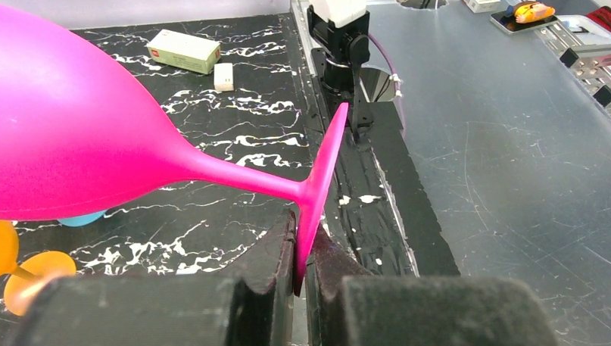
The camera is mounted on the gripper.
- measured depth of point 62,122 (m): 0.101
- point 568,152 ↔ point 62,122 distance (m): 0.653
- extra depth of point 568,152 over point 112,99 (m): 0.411
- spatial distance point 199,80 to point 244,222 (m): 0.291
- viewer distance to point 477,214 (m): 0.449
